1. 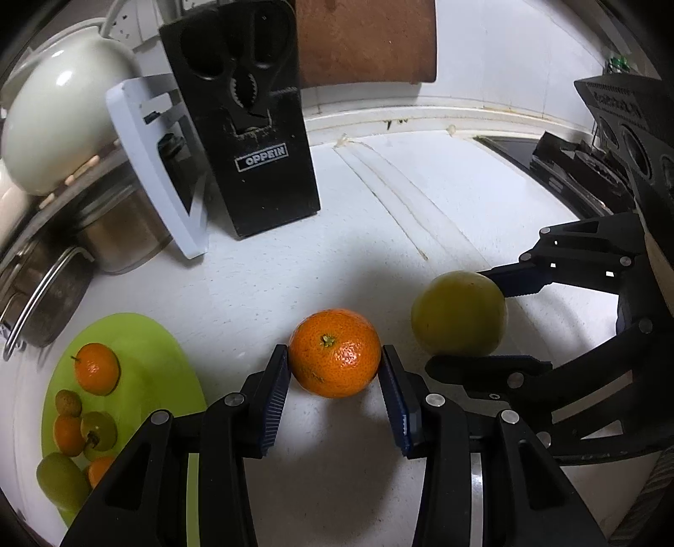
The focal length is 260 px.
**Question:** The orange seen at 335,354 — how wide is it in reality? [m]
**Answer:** around 0.040 metres

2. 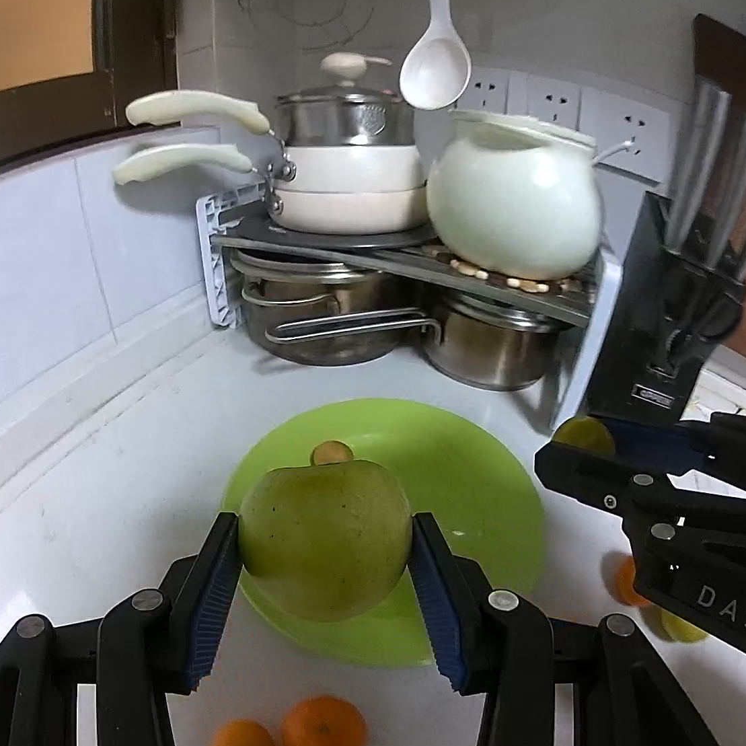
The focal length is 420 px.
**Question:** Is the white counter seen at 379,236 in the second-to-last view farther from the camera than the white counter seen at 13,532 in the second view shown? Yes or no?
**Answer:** no

